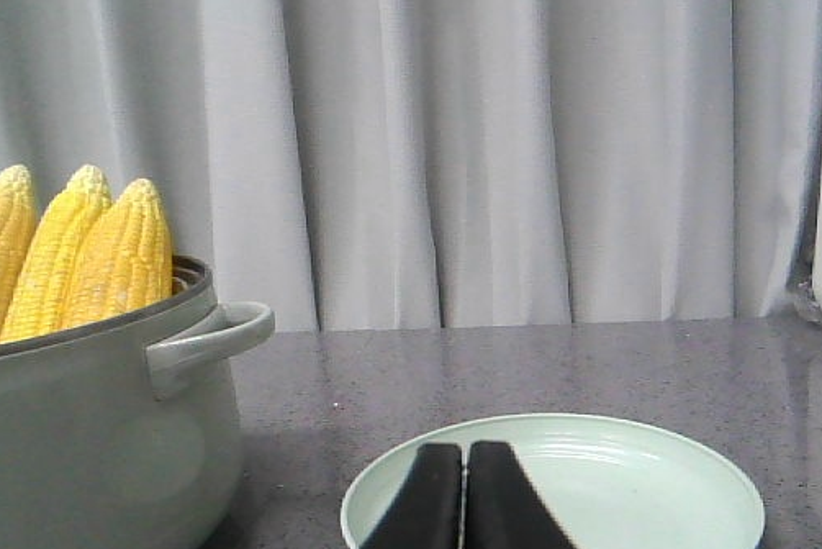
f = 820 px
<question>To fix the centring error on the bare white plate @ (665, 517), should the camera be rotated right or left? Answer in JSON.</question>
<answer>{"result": "right"}</answer>
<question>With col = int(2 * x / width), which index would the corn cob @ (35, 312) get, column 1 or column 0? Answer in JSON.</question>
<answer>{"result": "column 0"}</answer>
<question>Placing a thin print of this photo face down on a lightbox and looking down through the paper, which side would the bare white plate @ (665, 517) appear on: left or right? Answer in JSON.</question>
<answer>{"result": "left"}</answer>
